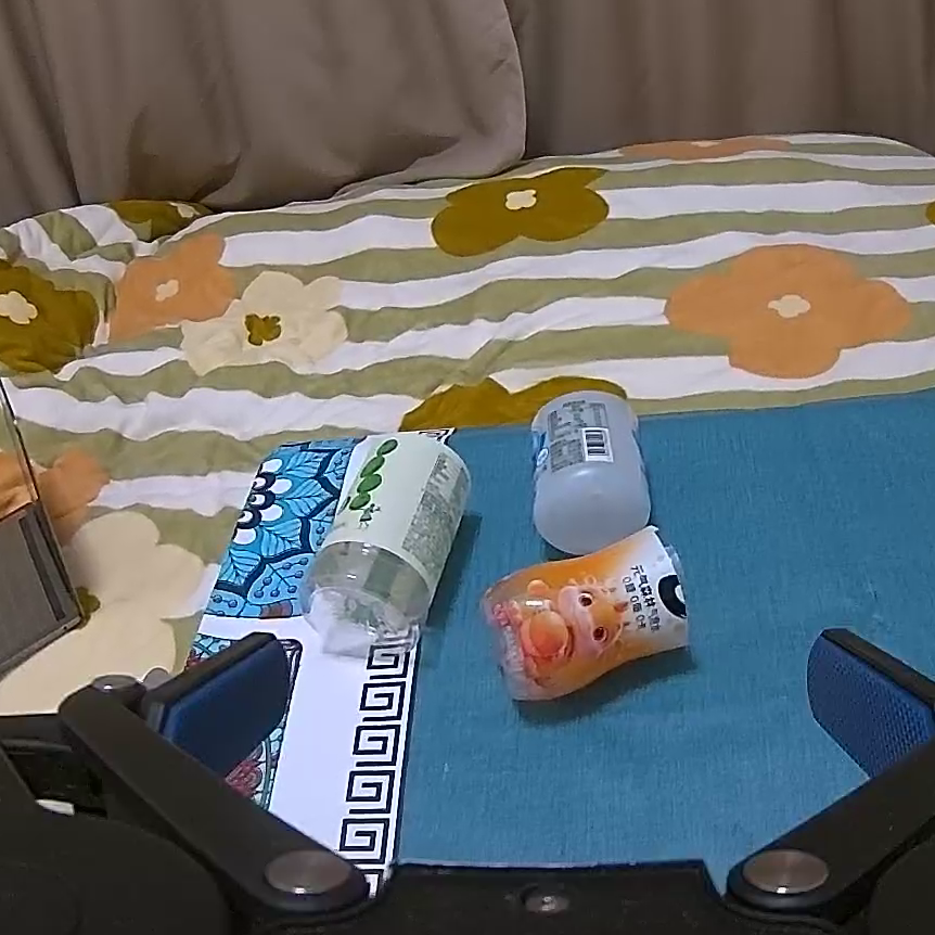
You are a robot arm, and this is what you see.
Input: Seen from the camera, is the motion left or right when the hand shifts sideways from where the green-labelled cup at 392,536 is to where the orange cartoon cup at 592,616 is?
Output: right
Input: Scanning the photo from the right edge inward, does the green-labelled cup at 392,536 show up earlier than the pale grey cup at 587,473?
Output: no
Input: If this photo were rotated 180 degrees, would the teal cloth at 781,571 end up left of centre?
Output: yes
